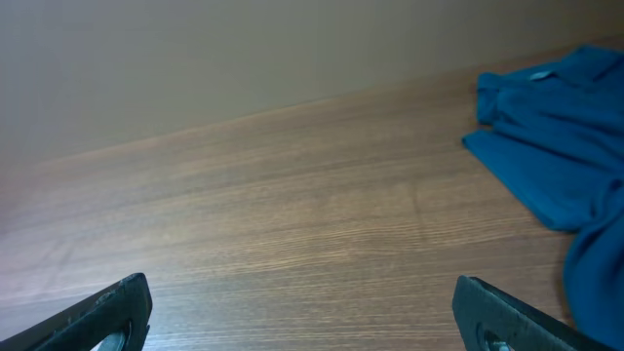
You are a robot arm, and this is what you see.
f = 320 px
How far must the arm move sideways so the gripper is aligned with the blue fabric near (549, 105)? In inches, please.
right 11.0

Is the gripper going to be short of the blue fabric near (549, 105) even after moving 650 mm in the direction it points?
No.

